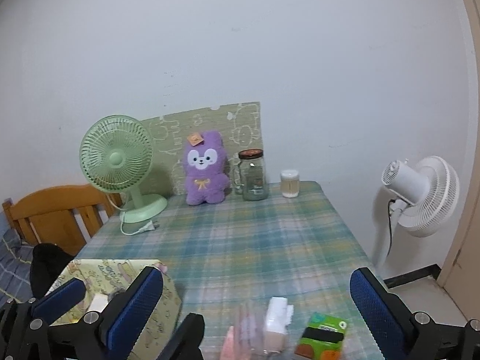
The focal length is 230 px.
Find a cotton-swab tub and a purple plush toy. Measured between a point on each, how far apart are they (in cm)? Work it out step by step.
Cotton-swab tub: at (290, 183), depth ≈ 64.5 cm
Purple plush toy: at (206, 170), depth ≈ 64.4 cm
Difference in the image plane ≈ 24.4 cm
Depth difference = 64.5 - 64.4 = 0.1 cm
Distance = √(difference in the image plane² + depth difference²) = √(24.4² + 0.1²) = 24.4 cm
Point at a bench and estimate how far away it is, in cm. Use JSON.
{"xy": [258, 238], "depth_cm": 49.7}
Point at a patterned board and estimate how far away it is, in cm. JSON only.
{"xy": [236, 124], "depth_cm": 68.3}
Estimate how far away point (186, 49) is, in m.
0.562
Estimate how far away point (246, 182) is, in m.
0.651
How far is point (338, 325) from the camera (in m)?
0.253
